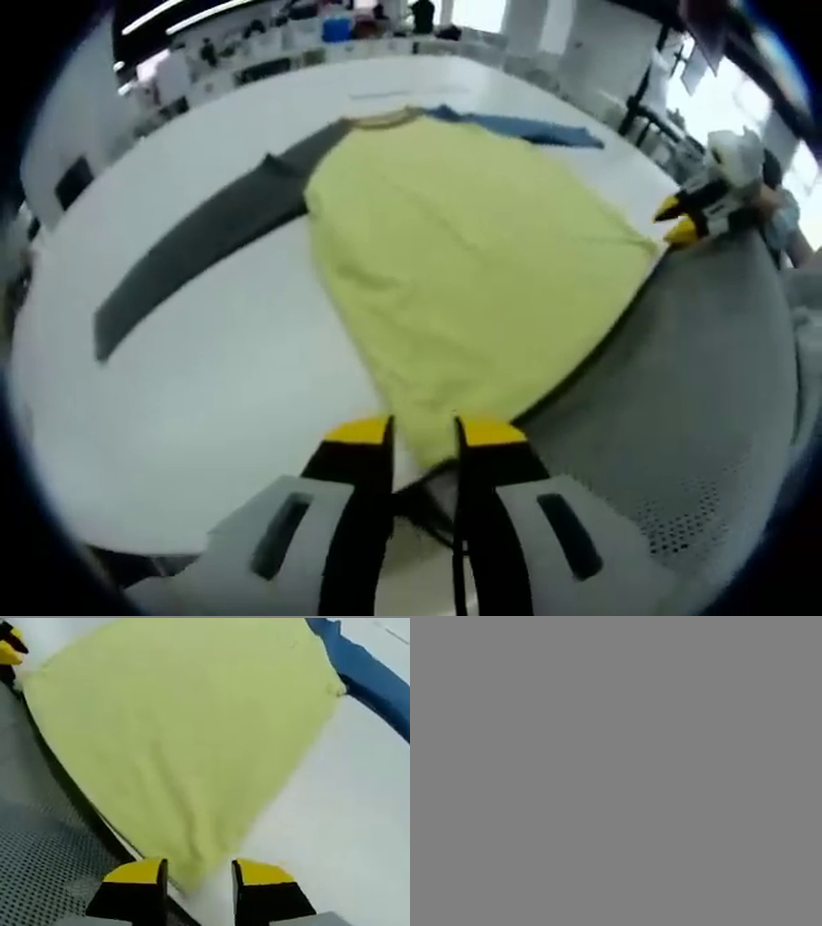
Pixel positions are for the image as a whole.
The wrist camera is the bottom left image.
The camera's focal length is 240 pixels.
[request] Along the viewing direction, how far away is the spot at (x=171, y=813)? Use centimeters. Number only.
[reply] 17.3
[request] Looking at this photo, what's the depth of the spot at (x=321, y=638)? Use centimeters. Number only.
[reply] 27.9
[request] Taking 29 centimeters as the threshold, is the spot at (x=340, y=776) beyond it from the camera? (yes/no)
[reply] No.
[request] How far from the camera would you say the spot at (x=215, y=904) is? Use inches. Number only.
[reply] 5.6
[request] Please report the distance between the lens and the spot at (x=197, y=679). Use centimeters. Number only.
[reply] 24.2
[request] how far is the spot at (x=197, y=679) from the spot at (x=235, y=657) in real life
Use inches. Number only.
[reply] 2.3
